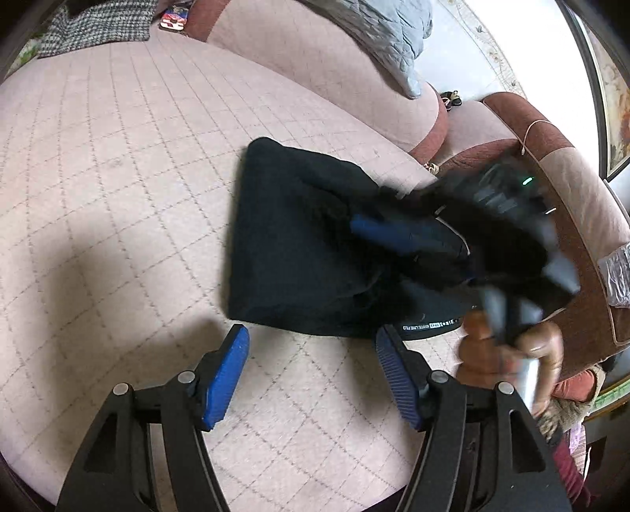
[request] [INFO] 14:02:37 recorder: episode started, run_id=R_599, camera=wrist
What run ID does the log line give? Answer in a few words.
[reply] R_599
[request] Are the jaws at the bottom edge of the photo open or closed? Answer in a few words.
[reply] Open, with a gap between
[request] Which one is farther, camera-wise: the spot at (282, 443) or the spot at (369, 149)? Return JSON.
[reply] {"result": "spot at (369, 149)"}
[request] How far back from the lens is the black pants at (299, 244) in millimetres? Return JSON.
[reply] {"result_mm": 196}
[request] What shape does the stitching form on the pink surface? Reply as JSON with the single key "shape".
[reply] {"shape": "diamond"}
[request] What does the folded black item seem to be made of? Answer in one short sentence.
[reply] It seems to be made of soft fabric.
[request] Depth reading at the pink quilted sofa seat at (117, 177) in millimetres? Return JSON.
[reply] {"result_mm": 134}
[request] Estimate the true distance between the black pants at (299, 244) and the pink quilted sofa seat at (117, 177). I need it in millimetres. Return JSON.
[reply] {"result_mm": 163}
